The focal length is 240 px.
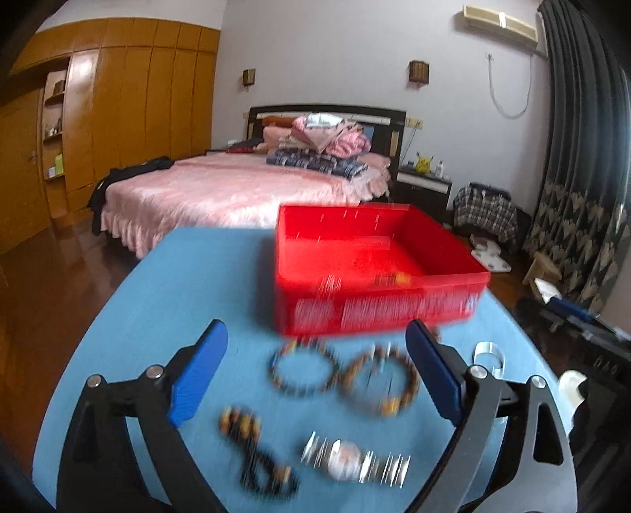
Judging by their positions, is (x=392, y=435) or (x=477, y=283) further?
(x=477, y=283)

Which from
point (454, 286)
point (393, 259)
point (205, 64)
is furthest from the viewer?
point (205, 64)

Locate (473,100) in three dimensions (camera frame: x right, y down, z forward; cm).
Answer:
(146.7, -149.2, 156.2)

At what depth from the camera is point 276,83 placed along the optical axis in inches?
93.62

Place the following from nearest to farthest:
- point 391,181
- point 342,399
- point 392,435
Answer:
point 392,435, point 342,399, point 391,181

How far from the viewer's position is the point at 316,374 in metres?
0.196

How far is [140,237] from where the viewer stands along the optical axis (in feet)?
2.865

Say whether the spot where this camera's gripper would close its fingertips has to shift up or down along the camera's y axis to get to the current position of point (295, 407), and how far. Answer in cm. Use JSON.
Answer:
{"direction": "down", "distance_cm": 8.2}

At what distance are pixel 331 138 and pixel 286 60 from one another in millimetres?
2009

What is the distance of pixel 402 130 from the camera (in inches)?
78.79

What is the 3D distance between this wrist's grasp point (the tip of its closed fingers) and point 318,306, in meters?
0.078

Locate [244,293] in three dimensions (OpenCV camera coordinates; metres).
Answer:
(-0.089, 0.042, 0.286)

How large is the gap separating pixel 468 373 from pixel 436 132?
246.7 cm

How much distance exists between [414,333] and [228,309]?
0.215m

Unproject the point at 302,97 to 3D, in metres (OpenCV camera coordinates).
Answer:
(-0.171, -1.856, 2.334)

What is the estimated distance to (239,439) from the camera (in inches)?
5.03

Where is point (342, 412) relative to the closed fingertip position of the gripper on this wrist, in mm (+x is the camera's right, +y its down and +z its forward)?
(20, 87, 34)

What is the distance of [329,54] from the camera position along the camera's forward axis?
1.960 meters

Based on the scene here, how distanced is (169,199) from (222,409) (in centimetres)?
84.6

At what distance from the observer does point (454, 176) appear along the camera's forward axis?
1.987 meters

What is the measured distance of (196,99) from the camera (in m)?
2.618

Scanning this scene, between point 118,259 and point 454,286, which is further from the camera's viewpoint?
point 118,259

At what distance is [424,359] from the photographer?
0.086 meters

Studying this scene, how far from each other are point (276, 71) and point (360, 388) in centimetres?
325.4

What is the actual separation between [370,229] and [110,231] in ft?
5.179

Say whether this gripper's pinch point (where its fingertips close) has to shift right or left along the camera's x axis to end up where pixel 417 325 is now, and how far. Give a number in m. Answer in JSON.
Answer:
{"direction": "right", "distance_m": 0.045}

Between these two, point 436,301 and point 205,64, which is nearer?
point 436,301
